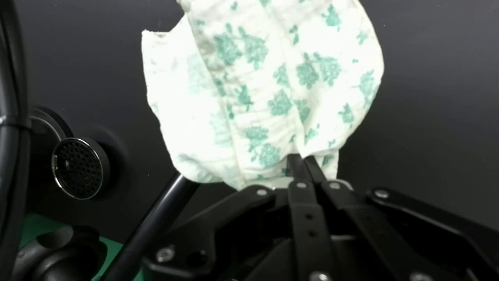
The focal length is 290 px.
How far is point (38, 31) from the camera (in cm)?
41.6
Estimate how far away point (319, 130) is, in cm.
15.7
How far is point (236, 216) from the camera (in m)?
0.103
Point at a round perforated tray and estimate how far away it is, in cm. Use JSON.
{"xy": [80, 162], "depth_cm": 40.1}
